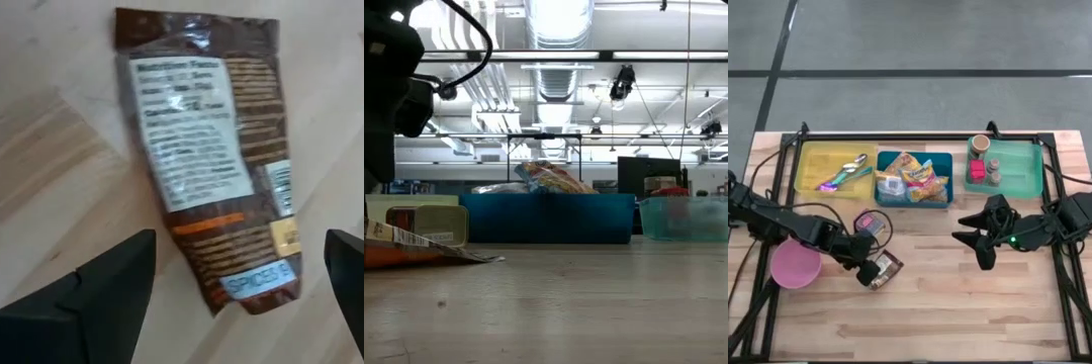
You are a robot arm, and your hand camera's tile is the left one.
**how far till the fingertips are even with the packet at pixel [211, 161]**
3 cm

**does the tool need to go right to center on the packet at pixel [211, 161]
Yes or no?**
no

